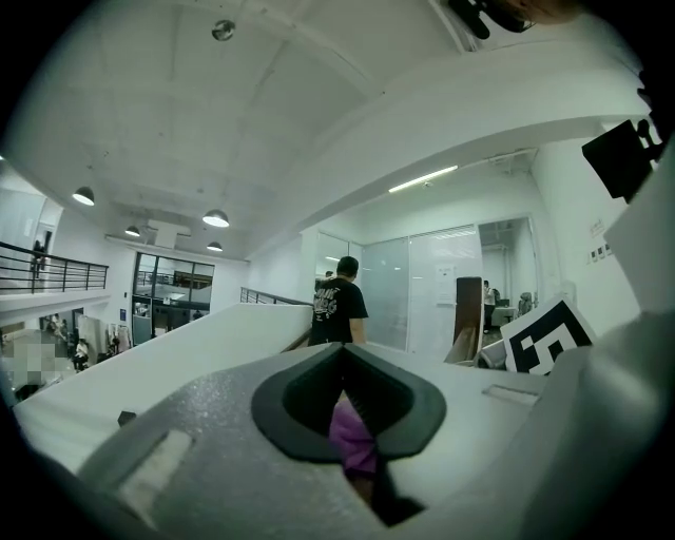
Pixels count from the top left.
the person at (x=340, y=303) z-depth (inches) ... 44.4
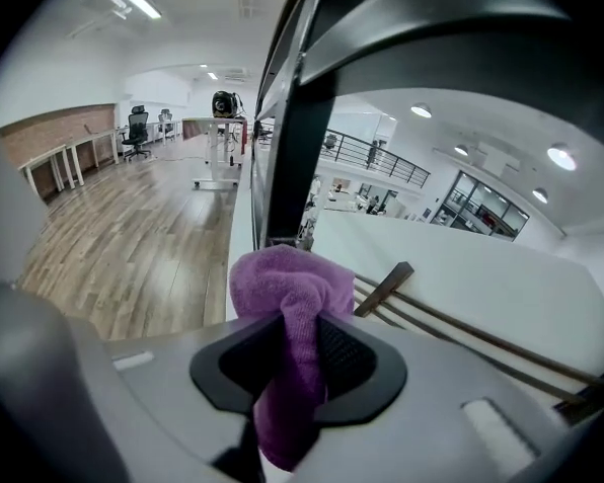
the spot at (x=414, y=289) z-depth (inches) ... 50.6
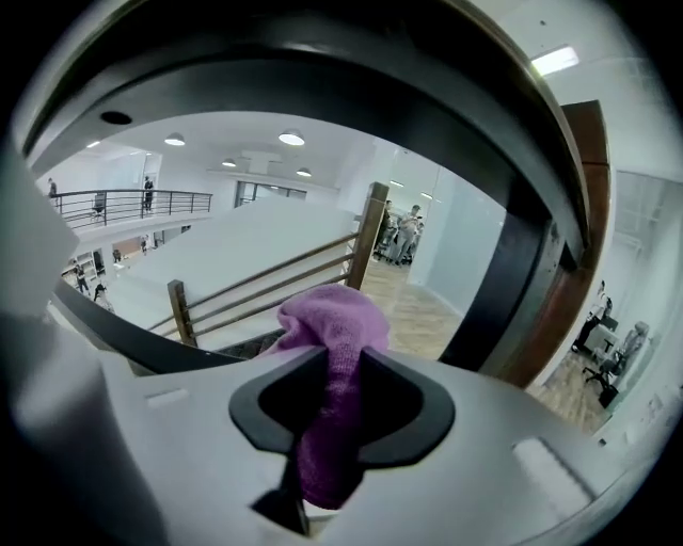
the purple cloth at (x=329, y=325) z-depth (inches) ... 4.0
